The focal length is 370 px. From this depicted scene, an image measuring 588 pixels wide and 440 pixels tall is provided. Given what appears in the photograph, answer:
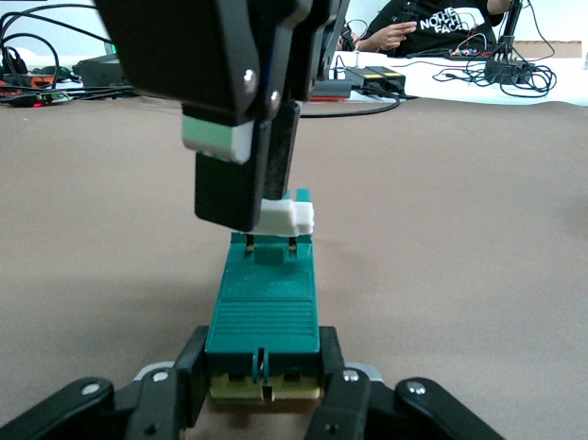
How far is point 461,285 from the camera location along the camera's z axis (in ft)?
0.68

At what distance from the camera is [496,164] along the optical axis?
0.37m

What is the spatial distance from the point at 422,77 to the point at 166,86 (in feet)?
2.73

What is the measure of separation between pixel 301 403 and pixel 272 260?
6.4 cm

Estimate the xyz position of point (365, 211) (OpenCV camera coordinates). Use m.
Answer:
(0.055, -0.006, 0.282)

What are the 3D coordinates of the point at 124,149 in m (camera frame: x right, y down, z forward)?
(-0.188, -0.078, 0.407)

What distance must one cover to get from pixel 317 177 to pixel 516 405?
0.23 metres

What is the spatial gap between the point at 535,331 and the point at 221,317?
152 mm

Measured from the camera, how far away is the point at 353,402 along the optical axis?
10.0cm

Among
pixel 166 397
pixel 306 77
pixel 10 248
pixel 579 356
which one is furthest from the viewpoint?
pixel 10 248

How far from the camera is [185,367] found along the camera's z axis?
0.12 metres

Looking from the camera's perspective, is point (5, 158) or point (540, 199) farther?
point (5, 158)

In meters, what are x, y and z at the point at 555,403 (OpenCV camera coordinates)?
(0.105, 0.074, 0.145)

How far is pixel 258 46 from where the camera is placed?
9.8cm

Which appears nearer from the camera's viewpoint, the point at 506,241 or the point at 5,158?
the point at 506,241

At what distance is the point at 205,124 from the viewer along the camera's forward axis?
0.10 metres

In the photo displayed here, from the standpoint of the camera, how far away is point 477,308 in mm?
192

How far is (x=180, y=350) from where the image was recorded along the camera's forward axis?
169mm

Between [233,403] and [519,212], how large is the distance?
0.832 feet

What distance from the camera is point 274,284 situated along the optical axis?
0.16m

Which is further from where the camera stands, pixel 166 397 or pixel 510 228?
pixel 510 228

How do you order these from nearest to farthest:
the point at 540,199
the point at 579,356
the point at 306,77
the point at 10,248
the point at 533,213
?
the point at 306,77
the point at 579,356
the point at 10,248
the point at 533,213
the point at 540,199

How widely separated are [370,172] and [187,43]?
0.28 m
